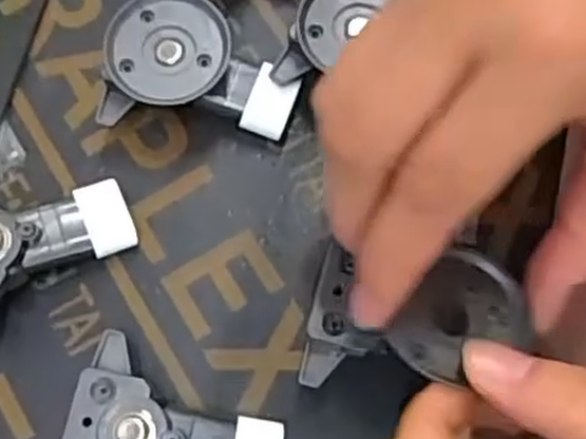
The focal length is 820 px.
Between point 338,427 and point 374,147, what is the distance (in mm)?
133

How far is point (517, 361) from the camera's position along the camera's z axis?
0.694 feet

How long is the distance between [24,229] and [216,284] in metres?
0.07

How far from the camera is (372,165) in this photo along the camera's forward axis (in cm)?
19.7

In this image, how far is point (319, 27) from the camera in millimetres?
288

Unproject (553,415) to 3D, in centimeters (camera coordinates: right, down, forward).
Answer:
(6.3, 4.8, 20.0)

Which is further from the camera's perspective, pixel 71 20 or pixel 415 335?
pixel 71 20

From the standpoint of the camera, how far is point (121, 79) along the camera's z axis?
284mm

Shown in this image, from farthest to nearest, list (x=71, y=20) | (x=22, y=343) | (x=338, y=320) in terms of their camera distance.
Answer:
(x=71, y=20) > (x=22, y=343) > (x=338, y=320)

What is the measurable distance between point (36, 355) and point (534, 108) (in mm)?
186

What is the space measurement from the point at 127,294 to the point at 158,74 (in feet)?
0.25

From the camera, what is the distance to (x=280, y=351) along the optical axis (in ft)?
0.91

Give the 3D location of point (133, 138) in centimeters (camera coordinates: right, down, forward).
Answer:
(-5.9, -3.0, 30.5)

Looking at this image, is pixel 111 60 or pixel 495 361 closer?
pixel 495 361

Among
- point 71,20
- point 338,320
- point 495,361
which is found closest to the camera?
point 495,361

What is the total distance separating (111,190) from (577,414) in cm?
17.0

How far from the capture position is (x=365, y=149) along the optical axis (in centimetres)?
19.6

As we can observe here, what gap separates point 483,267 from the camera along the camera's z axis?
0.24 meters

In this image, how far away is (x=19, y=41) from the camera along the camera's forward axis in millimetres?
319

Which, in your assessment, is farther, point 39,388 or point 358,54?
point 39,388

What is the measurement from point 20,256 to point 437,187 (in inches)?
5.79

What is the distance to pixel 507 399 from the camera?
20.6 cm

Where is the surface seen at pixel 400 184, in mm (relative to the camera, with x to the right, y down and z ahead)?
(26, -8, 198)
